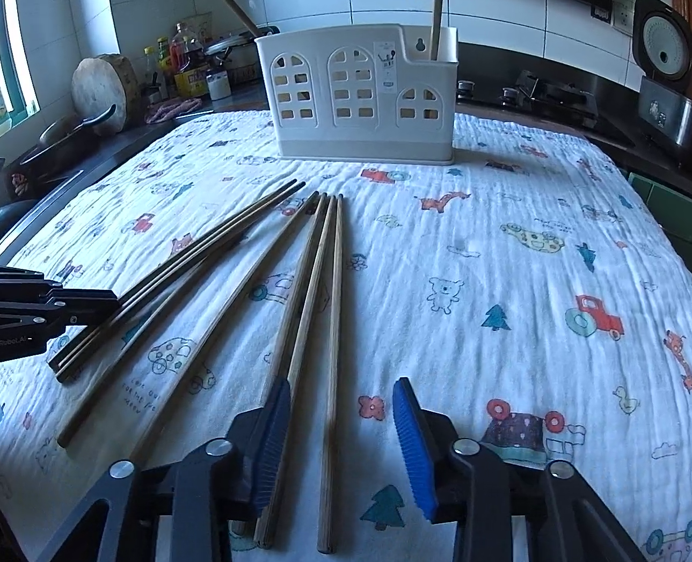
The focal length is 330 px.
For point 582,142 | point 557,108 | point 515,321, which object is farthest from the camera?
point 557,108

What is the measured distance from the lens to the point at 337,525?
0.098 m

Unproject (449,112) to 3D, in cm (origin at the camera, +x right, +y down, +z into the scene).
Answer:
(9.8, -16.1, 27.5)

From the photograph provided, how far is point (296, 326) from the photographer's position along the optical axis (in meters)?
0.170

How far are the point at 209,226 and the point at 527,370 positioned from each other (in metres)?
0.248

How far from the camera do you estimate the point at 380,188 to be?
0.886ft

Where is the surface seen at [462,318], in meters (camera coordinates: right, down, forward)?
(0.061, 0.019, 0.166)

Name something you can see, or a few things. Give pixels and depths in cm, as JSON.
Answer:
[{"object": "straddled chopstick", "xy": [332, 367], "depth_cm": 14.8}]

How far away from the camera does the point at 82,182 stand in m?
0.549

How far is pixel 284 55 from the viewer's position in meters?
0.263

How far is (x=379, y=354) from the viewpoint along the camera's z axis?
0.155 meters

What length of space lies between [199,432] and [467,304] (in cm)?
15.2

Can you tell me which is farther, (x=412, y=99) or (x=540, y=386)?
(x=412, y=99)

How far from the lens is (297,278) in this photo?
0.194 metres

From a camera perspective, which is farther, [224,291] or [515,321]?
[224,291]

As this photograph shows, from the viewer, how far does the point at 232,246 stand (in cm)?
23.0

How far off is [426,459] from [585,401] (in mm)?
111

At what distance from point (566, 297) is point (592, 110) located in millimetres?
816
